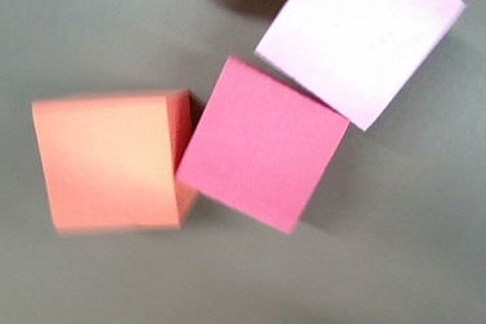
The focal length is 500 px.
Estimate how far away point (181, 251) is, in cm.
30.6
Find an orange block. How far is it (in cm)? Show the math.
Location: (112, 161)
Edge pixels: (41, 167), (179, 159)
Apparent size = sqrt((179 - 41)^2 + (167 - 159)^2) = 138 px
Actual size: about 6.5 cm
Depth = focal length * actual size / apparent size = 500 * 6.5 / 138 = 23.6 cm
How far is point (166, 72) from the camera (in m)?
0.273
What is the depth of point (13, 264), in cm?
31.7
